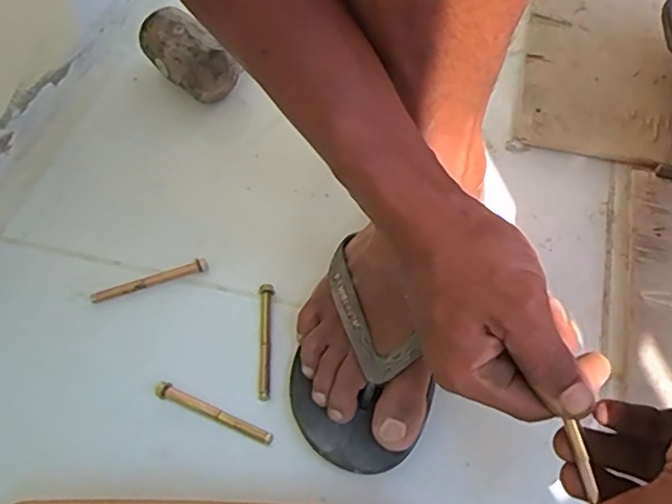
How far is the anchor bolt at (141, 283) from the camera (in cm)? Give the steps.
Endpoints: (89, 297), (207, 263)
True span ≈ 9.7 cm
Span in pixels = √((207 − 89)² + (297 − 263)²) = 123 px
Focal length ≈ 590 px
Depth = focal length × true span ÷ span in pixels = 590 × 9.7 ÷ 123 = 46.5 cm
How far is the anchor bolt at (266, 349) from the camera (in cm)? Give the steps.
Endpoints: (267, 283), (265, 401)
True span ≈ 8.8 cm
Span in pixels = √((267 − 265)² + (401 − 283)²) = 118 px
Depth = focal length × true span ÷ span in pixels = 590 × 8.8 ÷ 118 = 44.0 cm
